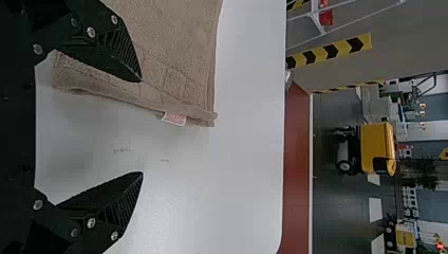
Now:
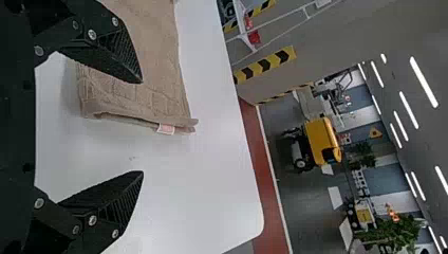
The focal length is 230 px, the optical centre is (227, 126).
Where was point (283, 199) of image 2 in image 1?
[315, 199]
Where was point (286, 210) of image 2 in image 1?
[316, 210]
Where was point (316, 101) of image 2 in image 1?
[382, 102]
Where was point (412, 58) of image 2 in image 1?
out of view
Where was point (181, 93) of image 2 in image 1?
[208, 74]
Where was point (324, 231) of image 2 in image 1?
[353, 242]
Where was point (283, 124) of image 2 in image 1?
[336, 120]
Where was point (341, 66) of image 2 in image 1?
[426, 68]
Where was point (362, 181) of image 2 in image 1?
[413, 201]
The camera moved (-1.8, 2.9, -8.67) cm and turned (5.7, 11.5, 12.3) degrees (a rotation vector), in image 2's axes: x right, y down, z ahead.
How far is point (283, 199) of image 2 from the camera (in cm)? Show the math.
Same point in image 1: (315, 199)
Lens distortion: small
With the camera's turn undone = (315, 199) rotated by (-5.7, -11.5, -12.3) degrees = (283, 204)
Disparity in y = 204 - 199 = 5 px, too small to triangulate
Depth by eye ≈ 307.1 cm
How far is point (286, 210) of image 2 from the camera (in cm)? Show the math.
Same point in image 1: (316, 210)
Lens distortion: small
With the camera's turn undone = (316, 210) rotated by (-5.7, -11.5, -12.3) degrees = (286, 215)
Disparity in y = 215 - 210 = 5 px, too small to triangulate
Depth by eye ≈ 304.7 cm
